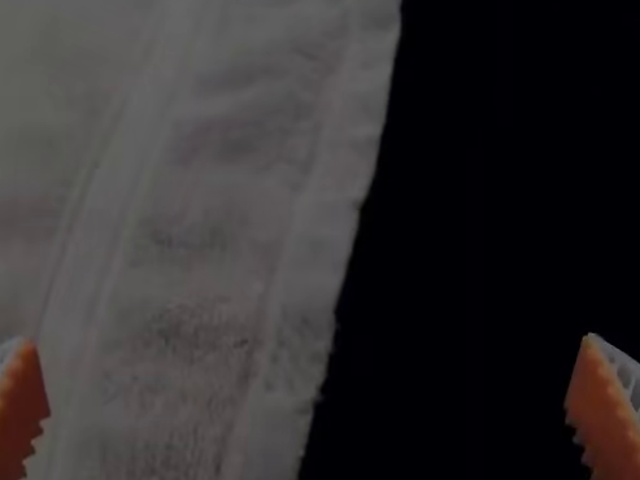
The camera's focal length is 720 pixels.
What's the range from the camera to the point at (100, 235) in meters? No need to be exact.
0.19 m
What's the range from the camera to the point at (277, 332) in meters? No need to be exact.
0.17 m
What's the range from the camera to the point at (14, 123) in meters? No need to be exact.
0.22 m
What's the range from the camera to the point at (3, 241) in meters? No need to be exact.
0.20 m
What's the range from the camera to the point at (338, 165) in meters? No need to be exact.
0.19 m
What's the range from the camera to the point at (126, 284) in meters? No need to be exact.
0.18 m
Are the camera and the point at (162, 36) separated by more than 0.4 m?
no
